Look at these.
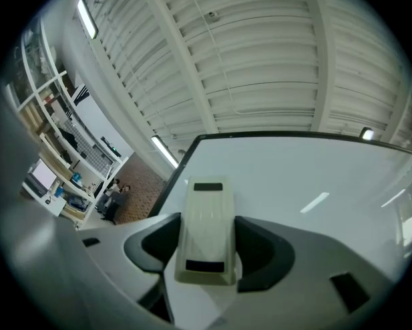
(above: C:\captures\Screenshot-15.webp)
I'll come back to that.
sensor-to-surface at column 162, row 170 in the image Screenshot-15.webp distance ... 3.07 m
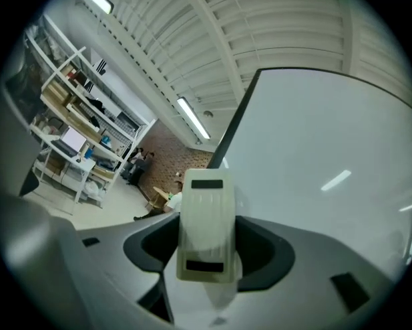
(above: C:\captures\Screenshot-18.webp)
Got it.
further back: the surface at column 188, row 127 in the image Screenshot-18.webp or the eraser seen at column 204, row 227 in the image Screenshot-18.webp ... the surface at column 188, row 127 in the image Screenshot-18.webp
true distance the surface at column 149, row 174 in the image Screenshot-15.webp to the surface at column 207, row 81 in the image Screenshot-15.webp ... 4.13 m
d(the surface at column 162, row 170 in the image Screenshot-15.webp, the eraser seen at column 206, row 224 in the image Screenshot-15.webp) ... 3.31 m
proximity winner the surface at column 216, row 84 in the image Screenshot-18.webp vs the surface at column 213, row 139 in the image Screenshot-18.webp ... the surface at column 216, row 84 in the image Screenshot-18.webp
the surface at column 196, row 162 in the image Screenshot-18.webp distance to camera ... 3.18 m
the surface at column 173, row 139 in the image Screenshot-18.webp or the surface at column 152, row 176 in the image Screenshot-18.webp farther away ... the surface at column 173, row 139 in the image Screenshot-18.webp
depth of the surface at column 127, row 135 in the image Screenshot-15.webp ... 2.08 m
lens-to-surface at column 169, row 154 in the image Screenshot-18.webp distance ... 4.02 m
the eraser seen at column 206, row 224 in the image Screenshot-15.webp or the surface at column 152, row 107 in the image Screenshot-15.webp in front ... the eraser seen at column 206, row 224 in the image Screenshot-15.webp
